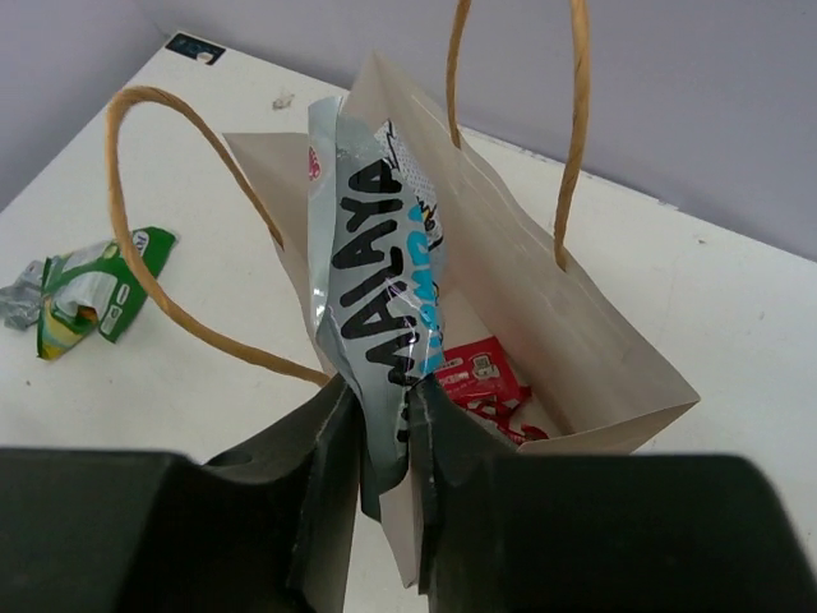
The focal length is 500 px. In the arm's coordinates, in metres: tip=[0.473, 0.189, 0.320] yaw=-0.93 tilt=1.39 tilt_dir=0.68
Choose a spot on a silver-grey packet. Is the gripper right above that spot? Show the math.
Silver-grey packet: at (370, 281)
Spot straight below the gripper: (387, 369)
Error right in the image ~ 0.004 m
Error up in the image ~ 0.010 m
Image right, in the arm's axes = (cos(yaw), sin(yaw)) = (cos(-0.93), sin(-0.93)) = (0.598, -0.802)
Image up, in the arm's axes = (-sin(yaw), cos(yaw)) = (0.802, 0.598)
Move = error right * image right + error up * image up = 0.004 * (0.598, -0.802) + 0.010 * (0.802, 0.598) = (0.010, 0.003) m
New position = tip + move = (0.473, 0.189) + (0.010, 0.003) = (0.483, 0.192) m
Length of the move = sqrt(0.010**2 + 0.003**2) = 0.010 m
Lined up (within 0.02 m)? 0.010 < 0.02, so yes
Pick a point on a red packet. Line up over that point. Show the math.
Red packet: at (485, 377)
Spot straight below the gripper: (387, 369)
Error right in the image ~ 0.017 m
Error up in the image ~ 0.095 m
Image right, in the arm's axes = (cos(yaw), sin(yaw)) = (cos(-0.93), sin(-0.93)) = (0.598, -0.802)
Image up, in the arm's axes = (-sin(yaw), cos(yaw)) = (0.802, 0.598)
Move = error right * image right + error up * image up = 0.017 * (0.598, -0.802) + 0.095 * (0.802, 0.598) = (0.086, 0.043) m
New position = tip + move = (0.473, 0.189) + (0.086, 0.043) = (0.559, 0.232) m
Length of the move = sqrt(0.086**2 + 0.043**2) = 0.096 m
Lined up to begin with (within 0.02 m)? 0.096 >= 0.02, so no
